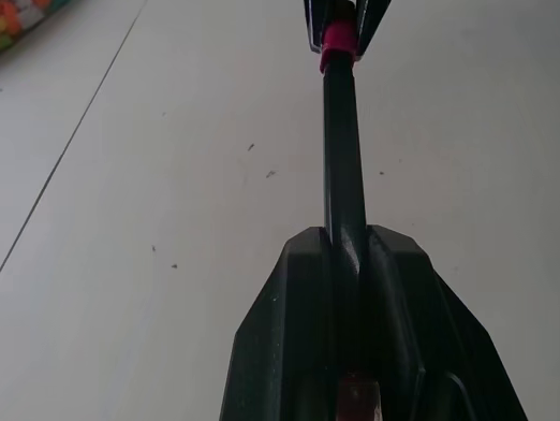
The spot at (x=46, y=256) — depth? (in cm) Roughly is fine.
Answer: 25
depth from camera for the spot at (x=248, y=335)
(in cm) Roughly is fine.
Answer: 7
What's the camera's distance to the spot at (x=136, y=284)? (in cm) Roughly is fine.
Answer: 22
